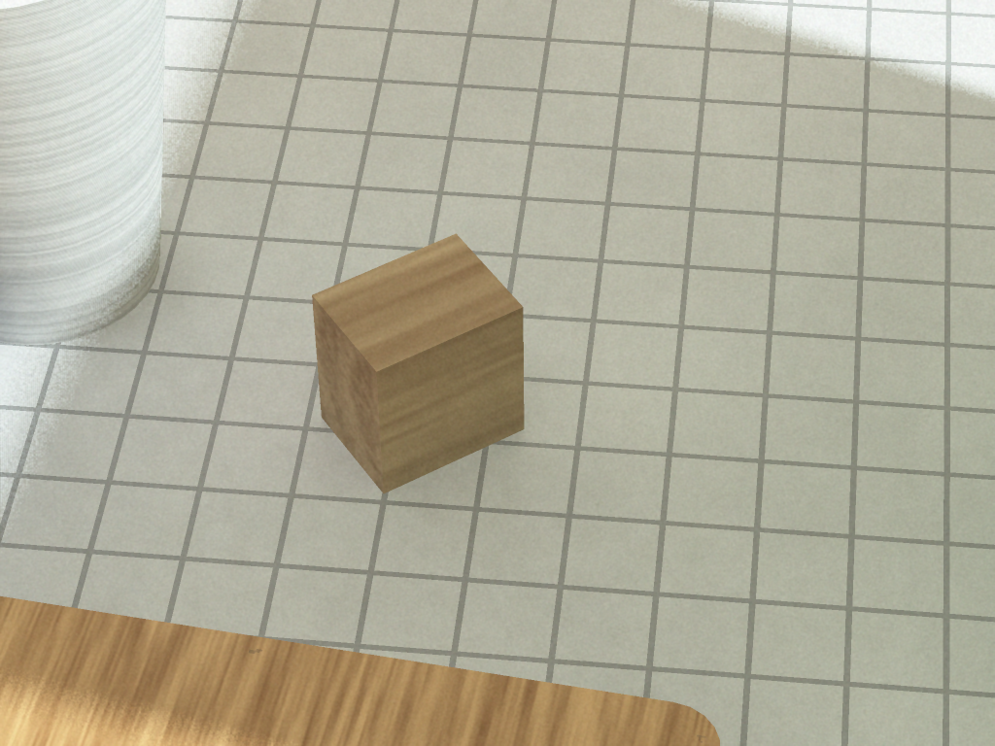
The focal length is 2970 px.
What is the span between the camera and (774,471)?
0.611m

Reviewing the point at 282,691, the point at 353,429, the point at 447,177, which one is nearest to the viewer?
the point at 282,691

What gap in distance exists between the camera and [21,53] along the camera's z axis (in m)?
0.572

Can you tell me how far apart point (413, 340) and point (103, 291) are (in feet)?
0.270

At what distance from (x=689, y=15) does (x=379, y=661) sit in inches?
8.36

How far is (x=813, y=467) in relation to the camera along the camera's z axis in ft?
2.008

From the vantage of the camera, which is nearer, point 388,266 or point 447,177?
point 388,266

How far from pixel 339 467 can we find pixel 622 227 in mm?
95

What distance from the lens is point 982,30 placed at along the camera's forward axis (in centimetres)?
71.2

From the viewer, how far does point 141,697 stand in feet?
1.874

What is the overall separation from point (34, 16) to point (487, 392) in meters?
0.119

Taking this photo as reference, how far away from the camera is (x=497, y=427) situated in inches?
24.22

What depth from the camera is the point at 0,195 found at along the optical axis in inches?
23.72

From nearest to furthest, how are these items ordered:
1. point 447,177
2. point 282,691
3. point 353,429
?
point 282,691 → point 353,429 → point 447,177

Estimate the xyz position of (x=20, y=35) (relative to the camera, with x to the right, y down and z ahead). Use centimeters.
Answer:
(-9.1, -6.5, 56.9)

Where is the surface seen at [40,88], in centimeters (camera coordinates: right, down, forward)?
(-9.0, -5.6, 58.1)

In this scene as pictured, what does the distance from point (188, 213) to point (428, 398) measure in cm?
10.0

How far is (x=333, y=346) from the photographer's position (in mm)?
599

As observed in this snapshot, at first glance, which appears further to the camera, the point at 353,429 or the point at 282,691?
the point at 353,429

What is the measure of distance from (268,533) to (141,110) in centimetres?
9.1

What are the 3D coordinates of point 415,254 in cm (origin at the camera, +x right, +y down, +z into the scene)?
(-1.7, -2.4, 60.7)

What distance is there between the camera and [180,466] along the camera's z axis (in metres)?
0.614
